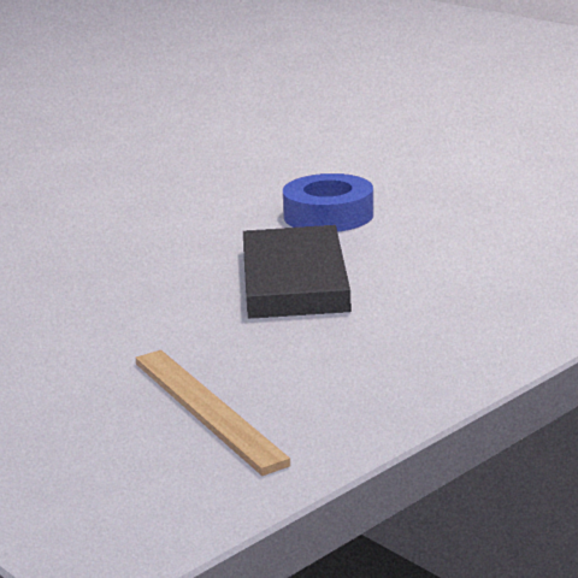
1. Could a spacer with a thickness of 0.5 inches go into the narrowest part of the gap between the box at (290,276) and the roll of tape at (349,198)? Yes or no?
Yes
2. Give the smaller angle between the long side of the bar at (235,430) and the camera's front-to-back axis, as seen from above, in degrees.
29
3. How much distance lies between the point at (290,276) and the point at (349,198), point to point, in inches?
4.6
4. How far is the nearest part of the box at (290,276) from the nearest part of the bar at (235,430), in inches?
2.4
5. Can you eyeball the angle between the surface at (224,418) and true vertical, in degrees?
90
